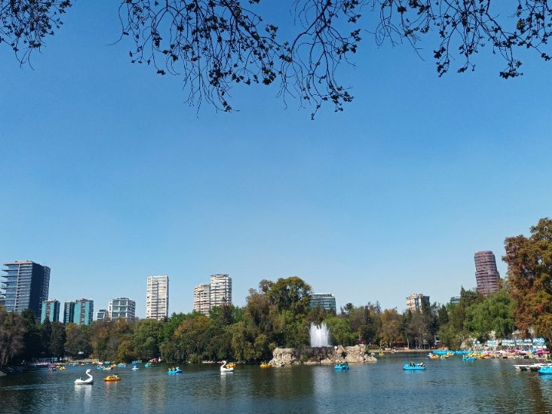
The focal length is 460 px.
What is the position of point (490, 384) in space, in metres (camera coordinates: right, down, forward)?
(14.79, 12.29, 32.18)

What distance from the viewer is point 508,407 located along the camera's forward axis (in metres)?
22.4

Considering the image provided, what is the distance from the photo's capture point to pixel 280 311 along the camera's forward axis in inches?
2766

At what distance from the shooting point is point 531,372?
38140 millimetres

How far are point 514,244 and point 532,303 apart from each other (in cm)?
818

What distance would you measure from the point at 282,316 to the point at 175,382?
25782 mm

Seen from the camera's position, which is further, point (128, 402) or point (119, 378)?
point (119, 378)

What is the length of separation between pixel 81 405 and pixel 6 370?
40.3 metres

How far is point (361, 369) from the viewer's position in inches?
2018

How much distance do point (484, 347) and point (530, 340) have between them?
11.9m

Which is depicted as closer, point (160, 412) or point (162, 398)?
point (160, 412)

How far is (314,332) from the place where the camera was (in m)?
70.3

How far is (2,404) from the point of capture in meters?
29.6

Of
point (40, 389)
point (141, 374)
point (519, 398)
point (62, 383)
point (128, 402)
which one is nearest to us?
point (519, 398)

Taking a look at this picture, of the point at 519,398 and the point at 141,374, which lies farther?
the point at 141,374

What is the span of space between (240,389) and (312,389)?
5.70 m

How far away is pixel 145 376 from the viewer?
174 ft

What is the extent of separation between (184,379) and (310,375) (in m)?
12.8

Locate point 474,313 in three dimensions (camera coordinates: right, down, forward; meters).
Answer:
(31.68, 17.15, 74.44)

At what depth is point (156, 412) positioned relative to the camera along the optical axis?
2533 centimetres

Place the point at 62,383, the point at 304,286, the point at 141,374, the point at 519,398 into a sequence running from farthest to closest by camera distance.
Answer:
the point at 304,286 → the point at 141,374 → the point at 62,383 → the point at 519,398

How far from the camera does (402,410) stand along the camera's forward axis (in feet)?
77.2

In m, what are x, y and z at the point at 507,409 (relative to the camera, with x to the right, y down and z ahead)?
(10.94, 9.55, 22.01)
